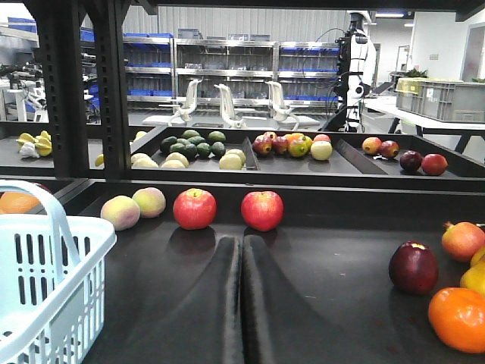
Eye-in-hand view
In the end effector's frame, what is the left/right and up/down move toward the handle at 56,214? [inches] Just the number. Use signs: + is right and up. [-6.9, -3.9]
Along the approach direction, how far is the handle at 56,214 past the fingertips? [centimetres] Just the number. 22.4
